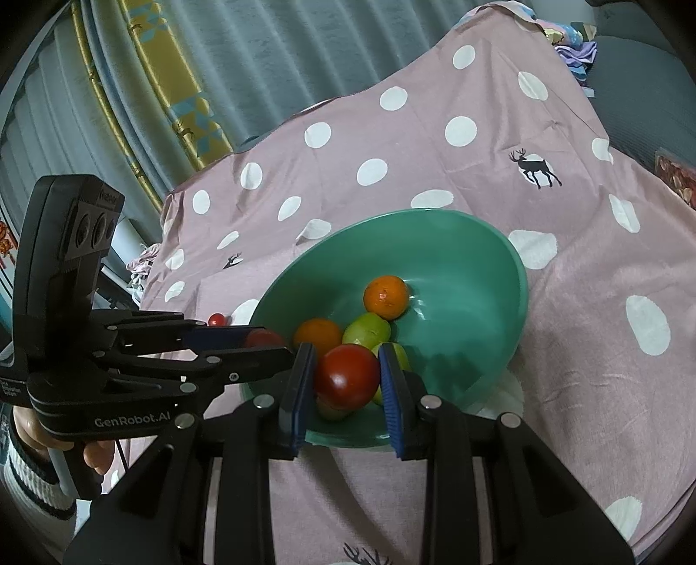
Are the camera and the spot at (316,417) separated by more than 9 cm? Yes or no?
Yes
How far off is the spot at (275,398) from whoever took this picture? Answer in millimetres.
80 mm
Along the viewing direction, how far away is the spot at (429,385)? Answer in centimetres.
18.4 cm
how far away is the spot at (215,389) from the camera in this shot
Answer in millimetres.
103 mm
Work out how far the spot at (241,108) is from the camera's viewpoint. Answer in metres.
0.821 m
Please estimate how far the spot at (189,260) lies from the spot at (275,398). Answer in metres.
0.724 m
